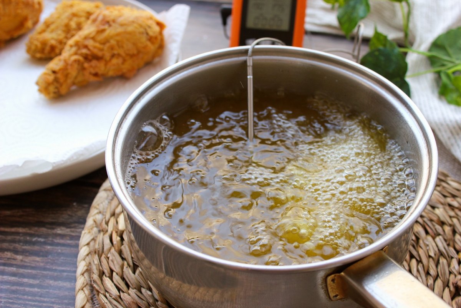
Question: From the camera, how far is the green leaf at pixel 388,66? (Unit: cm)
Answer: 53.3 centimetres

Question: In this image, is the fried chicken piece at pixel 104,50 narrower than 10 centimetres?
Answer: Yes

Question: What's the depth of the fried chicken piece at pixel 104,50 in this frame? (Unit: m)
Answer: 0.543 metres

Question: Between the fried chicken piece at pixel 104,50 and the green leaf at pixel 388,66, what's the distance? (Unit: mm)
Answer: 226 millimetres

